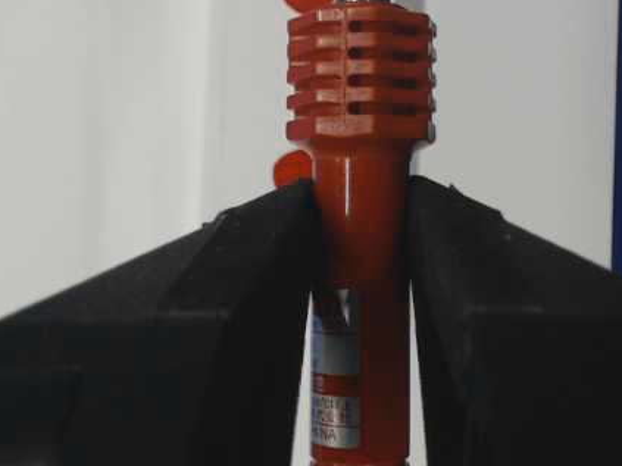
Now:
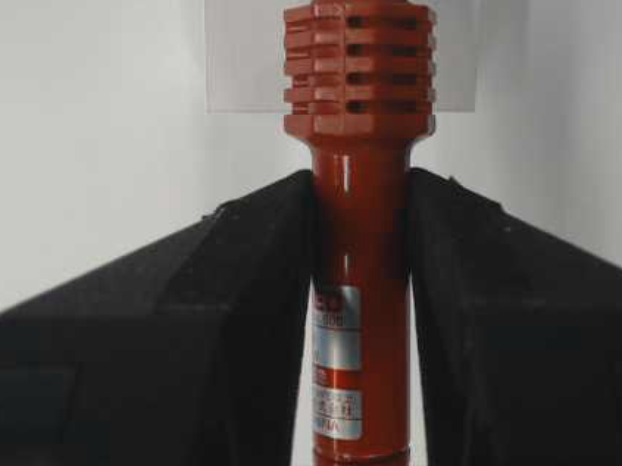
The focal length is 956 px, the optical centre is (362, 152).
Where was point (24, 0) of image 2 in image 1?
[88, 237]
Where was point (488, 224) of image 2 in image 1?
on the gripper
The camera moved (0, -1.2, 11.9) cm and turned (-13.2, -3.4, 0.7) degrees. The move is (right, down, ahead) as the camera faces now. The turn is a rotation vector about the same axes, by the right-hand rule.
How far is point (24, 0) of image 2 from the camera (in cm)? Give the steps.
Same point in image 1: (88, 237)
Lens distortion: small
With the camera's turn undone = (88, 237) rotated by (13.2, 3.4, -0.7) degrees = (147, 19)
Shift in x = 147 - 24 = 123 px
Pixels from centre = 147 - 362 = -215 px
Depth = (focal length * move right - pixels from centre * move ahead) / shift = (956 * 0 - (-215) * 11.9) / 123 = (0 - (-2558.5)) / 123 = 2558.5 / 123 = 20.8 cm
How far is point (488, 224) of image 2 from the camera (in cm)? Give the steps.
Same point in image 1: it moves with the camera, so can't triangulate
Estimated depth ≈ 11.8 cm
